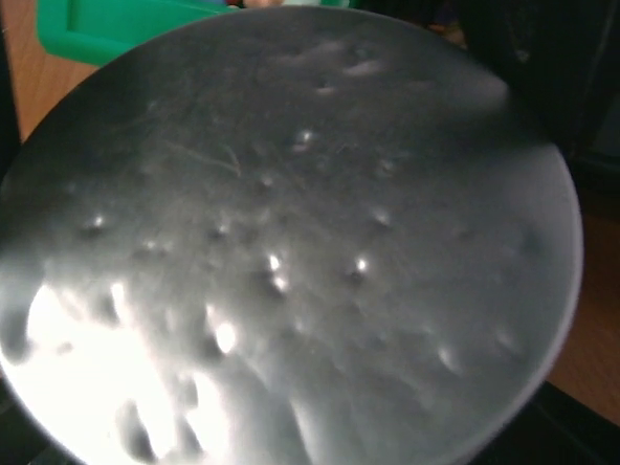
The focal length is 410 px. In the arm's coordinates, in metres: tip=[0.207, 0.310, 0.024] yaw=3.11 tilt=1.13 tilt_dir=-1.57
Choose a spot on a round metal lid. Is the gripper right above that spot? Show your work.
Round metal lid: at (286, 239)
Spot straight below the gripper: (290, 358)
Gap right in the picture ≈ 0.002 m
Gap up in the picture ≈ -0.002 m
Picture right, in the arm's axes = (cos(yaw), sin(yaw)) = (cos(3.11), sin(3.11)) = (-1.000, 0.032)
Picture up, in the arm's axes = (-sin(yaw), cos(yaw)) = (-0.032, -1.000)
Move = gap right * picture right + gap up * picture up = 0.002 * (-1.000, 0.032) + (-0.002) * (-0.032, -1.000) = (-0.002, 0.002) m
Target = tip + move = (0.207, 0.310) + (-0.002, 0.002) = (0.205, 0.312) m
Distance to move = sqrt((-0.002)^2 + 0.002^2) = 0.003 m
Lined up (within 0.02 m)? 0.003 < 0.02, so yes
